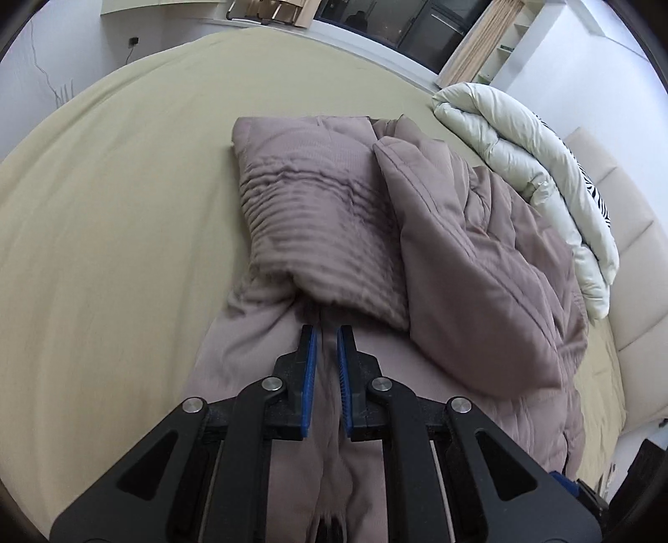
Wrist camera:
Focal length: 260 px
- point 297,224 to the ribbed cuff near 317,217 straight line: 12 millimeters.
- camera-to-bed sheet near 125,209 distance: 147 millimeters.
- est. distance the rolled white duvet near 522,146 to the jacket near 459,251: 855 millimeters.
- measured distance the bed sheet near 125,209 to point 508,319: 262 millimeters.
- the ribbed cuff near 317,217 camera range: 138 millimeters.
